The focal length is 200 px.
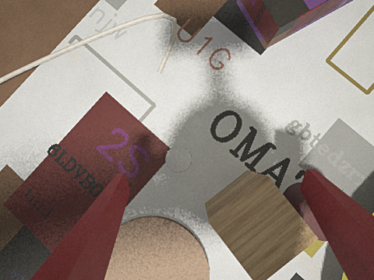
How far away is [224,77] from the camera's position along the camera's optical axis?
15.8 centimetres

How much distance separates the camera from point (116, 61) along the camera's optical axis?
0.161 meters

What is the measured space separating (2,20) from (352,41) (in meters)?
0.294

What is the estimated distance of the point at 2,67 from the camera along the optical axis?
0.166 meters

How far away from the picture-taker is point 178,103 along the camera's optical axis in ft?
0.517

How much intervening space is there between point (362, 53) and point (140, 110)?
18.4 centimetres

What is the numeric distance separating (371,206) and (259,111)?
0.111m

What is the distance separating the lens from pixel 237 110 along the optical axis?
15.6 cm

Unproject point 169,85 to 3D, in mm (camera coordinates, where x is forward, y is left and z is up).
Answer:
(159, 14, 45)

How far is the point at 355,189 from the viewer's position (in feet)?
0.490

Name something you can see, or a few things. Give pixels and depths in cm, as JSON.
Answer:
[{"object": "block", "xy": [258, 225], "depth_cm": 10.9}, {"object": "coaster", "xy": [156, 252], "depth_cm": 14.7}]

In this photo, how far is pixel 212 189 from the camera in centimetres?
15.3

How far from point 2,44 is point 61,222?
0.158 m

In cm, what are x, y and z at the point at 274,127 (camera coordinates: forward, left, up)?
(15.4, -7.0, 1.0)

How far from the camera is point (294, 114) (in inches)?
6.07
